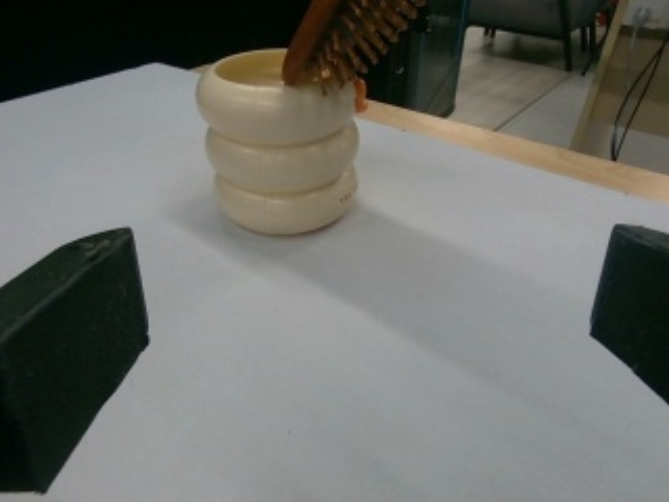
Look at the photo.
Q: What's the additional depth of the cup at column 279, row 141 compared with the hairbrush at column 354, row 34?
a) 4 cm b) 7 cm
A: a
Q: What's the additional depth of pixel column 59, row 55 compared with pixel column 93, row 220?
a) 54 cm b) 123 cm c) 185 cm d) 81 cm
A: d
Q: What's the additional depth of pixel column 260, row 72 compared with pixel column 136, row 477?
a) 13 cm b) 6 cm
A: a
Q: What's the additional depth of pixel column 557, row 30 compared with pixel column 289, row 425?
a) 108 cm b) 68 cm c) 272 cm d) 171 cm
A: c
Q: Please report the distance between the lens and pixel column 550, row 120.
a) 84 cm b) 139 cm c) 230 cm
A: c
